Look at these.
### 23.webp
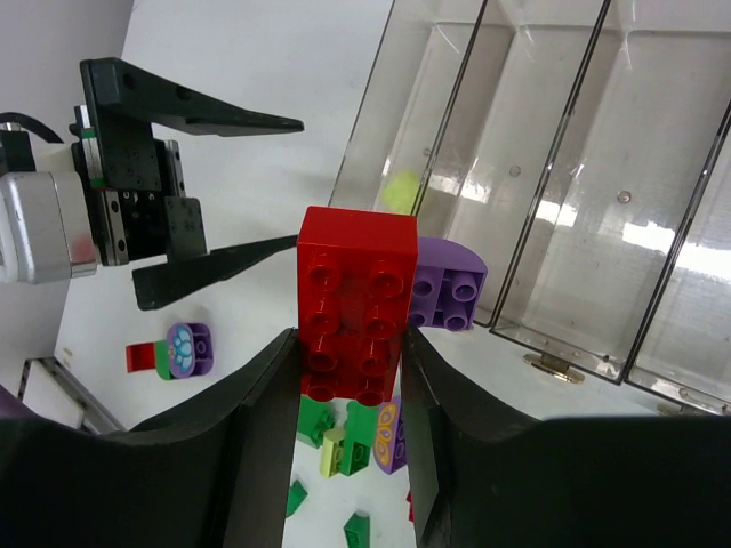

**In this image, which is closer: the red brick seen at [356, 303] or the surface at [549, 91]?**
red brick seen at [356, 303]

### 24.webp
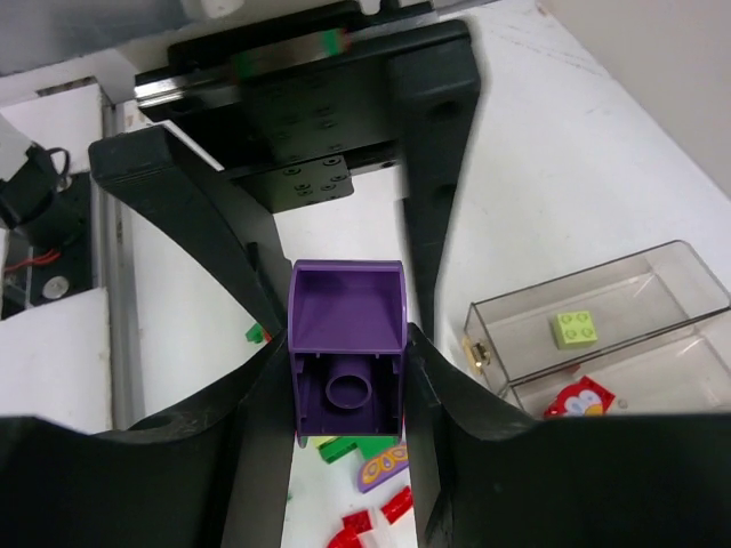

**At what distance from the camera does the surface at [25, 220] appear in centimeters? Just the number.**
50.2

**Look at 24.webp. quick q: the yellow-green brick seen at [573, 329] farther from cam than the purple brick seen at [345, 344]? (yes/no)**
Yes

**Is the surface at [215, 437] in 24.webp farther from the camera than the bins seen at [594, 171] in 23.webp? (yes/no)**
No

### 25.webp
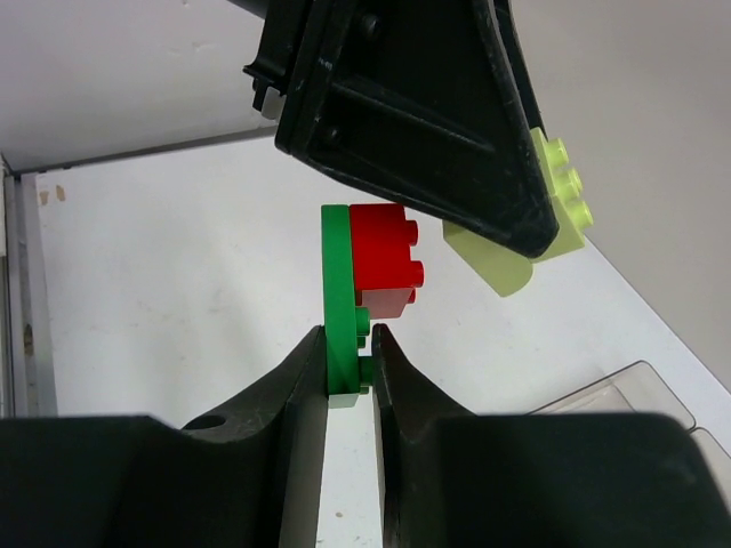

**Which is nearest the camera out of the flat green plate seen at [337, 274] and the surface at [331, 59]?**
surface at [331, 59]

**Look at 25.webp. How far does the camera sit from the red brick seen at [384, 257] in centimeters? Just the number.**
14.9

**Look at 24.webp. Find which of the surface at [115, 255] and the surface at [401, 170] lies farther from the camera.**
surface at [115, 255]

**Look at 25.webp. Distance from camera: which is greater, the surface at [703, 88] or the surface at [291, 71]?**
surface at [703, 88]

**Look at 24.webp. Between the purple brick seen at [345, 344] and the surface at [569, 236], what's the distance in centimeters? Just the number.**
46.4

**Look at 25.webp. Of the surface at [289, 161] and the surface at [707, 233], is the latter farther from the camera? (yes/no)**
No

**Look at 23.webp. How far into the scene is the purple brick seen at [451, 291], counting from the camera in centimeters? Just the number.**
15.2

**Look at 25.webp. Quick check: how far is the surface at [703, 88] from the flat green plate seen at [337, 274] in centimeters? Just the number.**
54.1

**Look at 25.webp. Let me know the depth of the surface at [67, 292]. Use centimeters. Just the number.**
49.3

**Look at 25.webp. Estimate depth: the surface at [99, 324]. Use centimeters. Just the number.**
47.5

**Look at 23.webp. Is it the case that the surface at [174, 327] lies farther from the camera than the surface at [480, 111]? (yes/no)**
Yes

